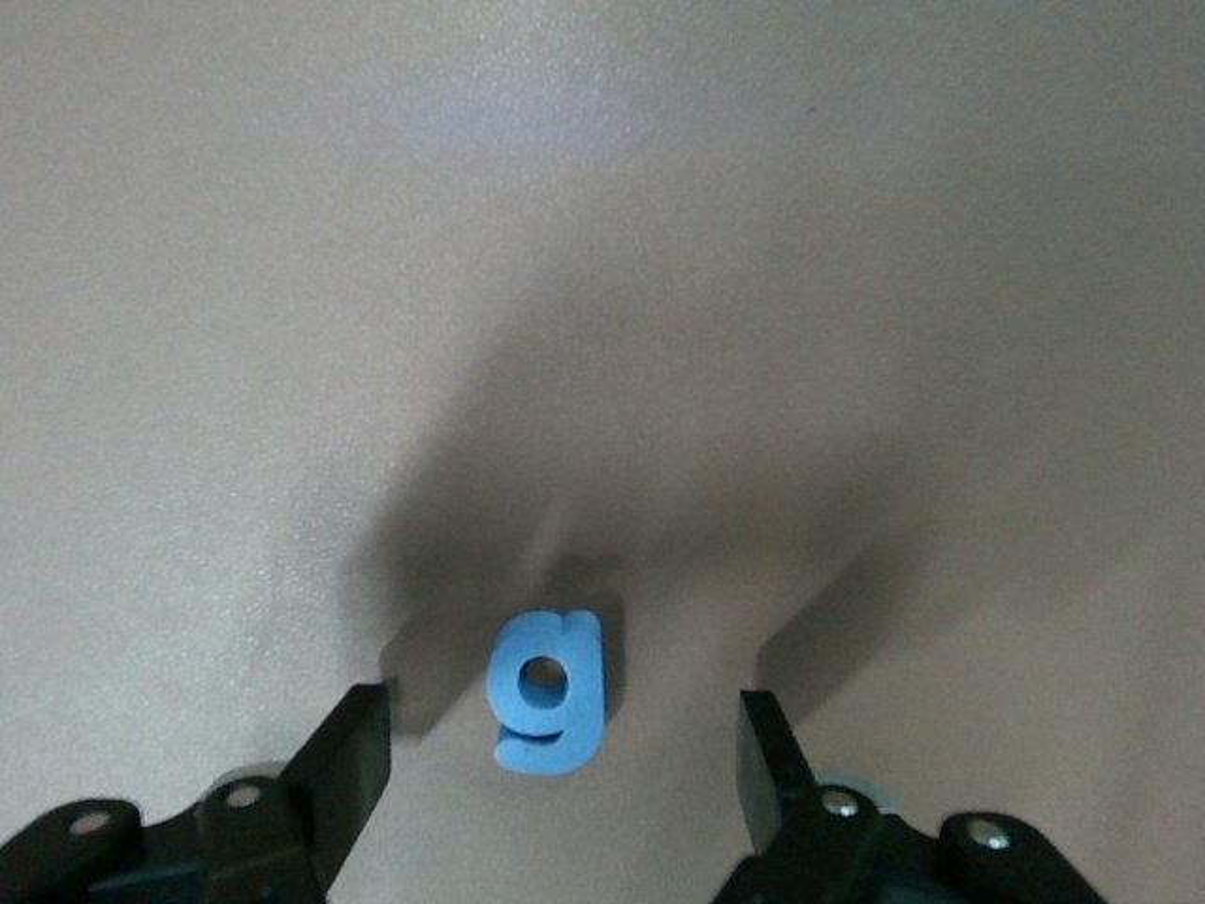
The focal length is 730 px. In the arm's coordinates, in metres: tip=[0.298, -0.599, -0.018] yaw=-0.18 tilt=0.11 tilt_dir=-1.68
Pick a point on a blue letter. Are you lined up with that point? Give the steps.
Blue letter: at (550, 735)
Spot straight below the gripper: (562, 735)
Error right in the image ≈ -0.001 m
Error up in the image ≈ 0.008 m
Image right, in the arm's axes = (cos(yaw), sin(yaw)) = (cos(-0.18), sin(-0.18)) = (0.984, -0.179)
Image up, in the arm's axes = (-sin(yaw), cos(yaw)) = (0.179, 0.984)
Move = error right × image right + error up × image up = -0.001 × (0.984, -0.179) + 0.008 × (0.179, 0.984) = (0.000, 0.008) m
Target = tip + move = (0.298, -0.599) + (0.000, 0.008) = (0.298, -0.591) m
Distance to move = √(0.000² + 0.008²) = 0.008 m
Lined up (within 0.02 m)? 0.008 < 0.02, so yes
